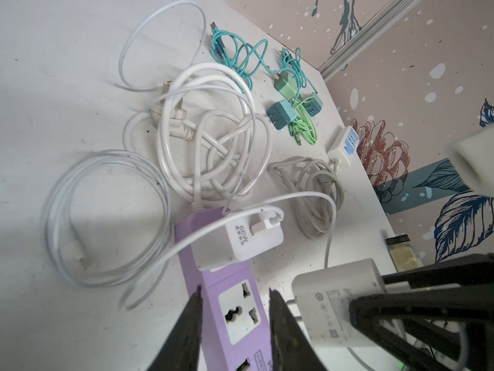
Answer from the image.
(1) Sideways distance, fingertips to the chunky white adapter near (253,233) in m? Use signs: + is right.
Solution: +0.014
(2) Sideways distance, fingertips to the lilac plastic power strip near (247,356) in m? Use signs: + is right.
Solution: +0.010
(3) Sideways distance, fingertips to the white charger block near (325,289) in m? Positive means right.
Solution: +0.066
(4) Is the lilac plastic power strip near (247,356) higher or lower than the gripper's aim point in the wrist camera, and by what distance in m? Positive means down.
Solution: +0.093
